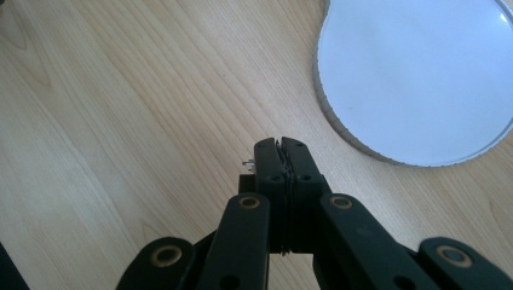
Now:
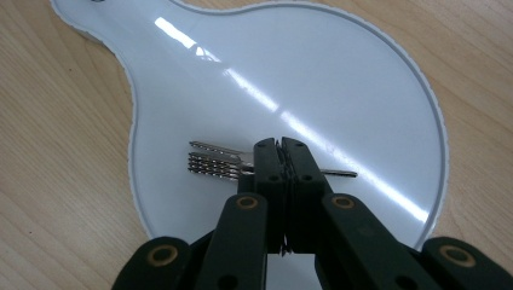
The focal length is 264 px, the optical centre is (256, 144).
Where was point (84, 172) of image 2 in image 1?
[272, 44]
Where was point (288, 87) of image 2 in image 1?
[431, 21]
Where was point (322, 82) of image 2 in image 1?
[454, 23]
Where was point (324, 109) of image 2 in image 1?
[452, 40]
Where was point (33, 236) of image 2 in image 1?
[225, 78]
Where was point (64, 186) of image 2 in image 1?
[256, 50]
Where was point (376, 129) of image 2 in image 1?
[484, 61]
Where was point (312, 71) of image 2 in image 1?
[449, 15]
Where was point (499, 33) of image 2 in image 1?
out of view
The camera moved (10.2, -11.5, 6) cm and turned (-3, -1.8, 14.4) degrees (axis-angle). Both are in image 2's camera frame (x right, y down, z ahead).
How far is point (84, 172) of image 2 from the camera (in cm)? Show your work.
Same point in image 1: (272, 44)
Lens distortion: small
Without the rotation = (272, 44) rotated by (3, 1.8, -14.4) degrees = (253, 26)
Parallax in x = 253 - 84 = 169 px
Pixels from centre = 253 - 256 = -3 px
Depth = (focal length × move right - pixels from centre × move ahead) / parallax = (264 × 10.2 - (-3) × 6) / 169 = (2692.8 - (-18)) / 169 = 2710.8 / 169 = 16.0 cm
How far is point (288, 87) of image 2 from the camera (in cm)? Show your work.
Same point in image 1: (431, 21)
Lens distortion: small
Without the rotation = (431, 21) rotated by (3, 1.8, -14.4) degrees = (409, -42)
Parallax in y = -42 - 87 = -129 px
Pixels from centre = -42 - 144 = -186 px
Depth = (focal length × move down - pixels from centre × move ahead) / parallax = (264 × (-11.5) - (-186) × 6) / (-129) = (-3036 - (-1116)) / (-129) = -1920 / (-129) = 14.9 cm
